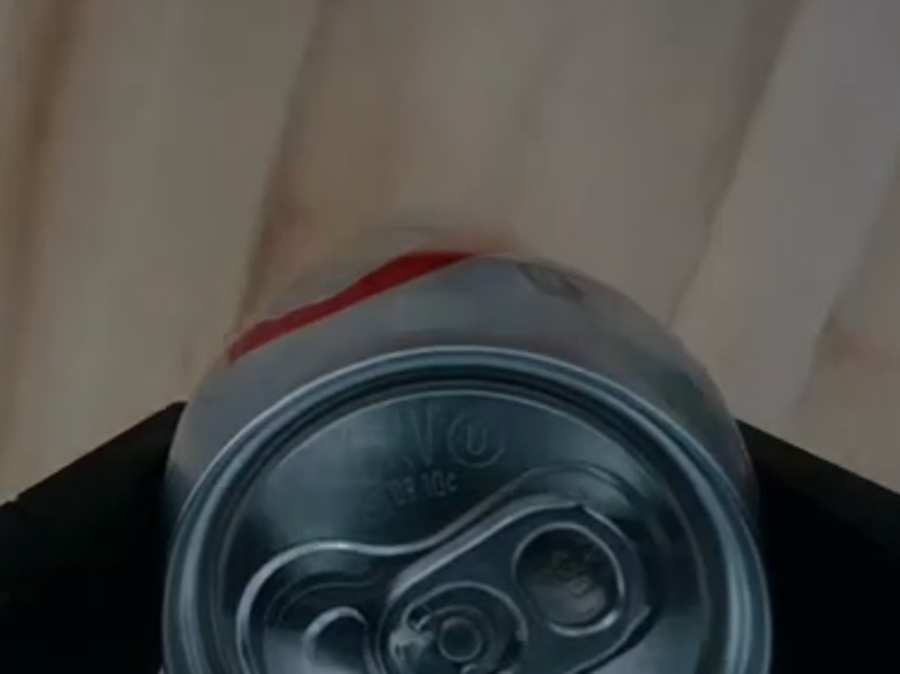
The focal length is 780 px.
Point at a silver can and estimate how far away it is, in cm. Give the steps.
Position in the image: (466, 567)
Edges: (169, 492), (752, 492)
Size in the image = 752 − 169 = 583 px
Actual size ≈ 5.9 cm
Depth = focal length × actual size ÷ size in the image = 780 × 5.9 ÷ 583 = 7.9 cm
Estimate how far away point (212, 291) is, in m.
0.252
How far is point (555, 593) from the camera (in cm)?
7.8
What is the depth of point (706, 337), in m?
0.251
